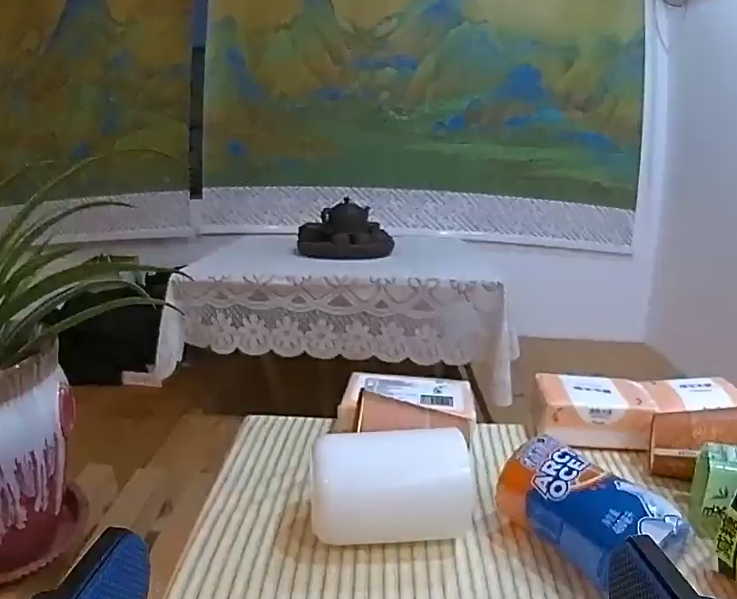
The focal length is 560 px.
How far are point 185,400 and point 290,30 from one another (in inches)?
47.96

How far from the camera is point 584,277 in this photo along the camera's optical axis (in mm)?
1859

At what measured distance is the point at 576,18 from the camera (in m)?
1.649

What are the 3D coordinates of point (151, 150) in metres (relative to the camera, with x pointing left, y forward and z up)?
(0.738, 1.767, 0.525)

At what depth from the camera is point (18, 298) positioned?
30.6cm

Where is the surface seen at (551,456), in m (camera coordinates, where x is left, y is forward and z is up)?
(-0.121, 0.344, -0.102)

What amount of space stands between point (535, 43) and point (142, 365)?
1.570 metres

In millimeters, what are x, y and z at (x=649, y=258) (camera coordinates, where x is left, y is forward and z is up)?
(-1005, 1829, 171)

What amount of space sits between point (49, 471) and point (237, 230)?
1602 millimetres

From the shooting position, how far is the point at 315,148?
1.789m

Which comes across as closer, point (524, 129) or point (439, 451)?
point (439, 451)

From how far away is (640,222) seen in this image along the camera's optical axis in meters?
1.805

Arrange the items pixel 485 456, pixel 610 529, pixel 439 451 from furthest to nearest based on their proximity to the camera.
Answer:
1. pixel 485 456
2. pixel 439 451
3. pixel 610 529

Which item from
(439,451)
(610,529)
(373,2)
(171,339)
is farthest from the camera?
(373,2)

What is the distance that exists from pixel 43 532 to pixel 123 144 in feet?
5.692

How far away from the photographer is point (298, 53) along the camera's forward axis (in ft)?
5.617

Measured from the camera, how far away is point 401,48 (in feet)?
5.581

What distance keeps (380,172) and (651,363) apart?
1.099 m

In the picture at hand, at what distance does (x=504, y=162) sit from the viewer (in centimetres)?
178.1

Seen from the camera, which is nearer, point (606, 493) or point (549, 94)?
point (606, 493)

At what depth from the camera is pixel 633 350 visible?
180.2 cm

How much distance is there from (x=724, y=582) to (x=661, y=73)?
188.4cm

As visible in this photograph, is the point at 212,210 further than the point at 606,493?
Yes
